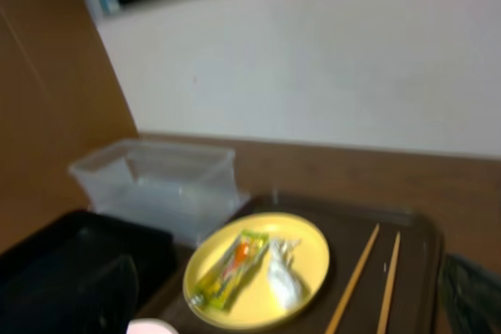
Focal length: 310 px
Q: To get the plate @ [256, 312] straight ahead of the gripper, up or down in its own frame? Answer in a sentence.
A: Move the gripper down.
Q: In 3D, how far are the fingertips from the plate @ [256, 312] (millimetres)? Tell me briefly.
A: Close to 280 mm.
